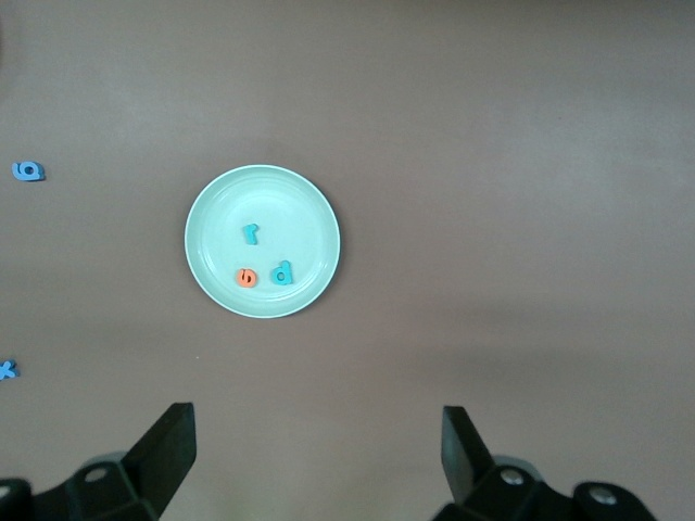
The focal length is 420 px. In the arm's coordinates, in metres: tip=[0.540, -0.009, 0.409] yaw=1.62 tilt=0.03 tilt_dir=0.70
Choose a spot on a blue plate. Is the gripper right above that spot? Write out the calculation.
Blue plate: at (258, 219)
Spot straight below the gripper: (334, 267)
Error right in the image ~ -0.098 m
Error up in the image ~ 0.063 m
Image right, in the arm's axes = (cos(yaw), sin(yaw)) = (cos(1.62), sin(1.62)) = (-0.049, 0.999)
Image up, in the arm's axes = (-sin(yaw), cos(yaw)) = (-0.999, -0.049)
Move = error right * image right + error up * image up = -0.098 * (-0.049, 0.999) + 0.063 * (-0.999, -0.049) = (-0.058, -0.101) m
Goal = tip + move = (0.540, -0.009) + (-0.058, -0.101) = (0.482, -0.110) m
Distance to move = sqrt((-0.058)**2 + (-0.101)**2) = 0.116 m
Lined up (within 0.02 m)? 0.116 >= 0.02, so no
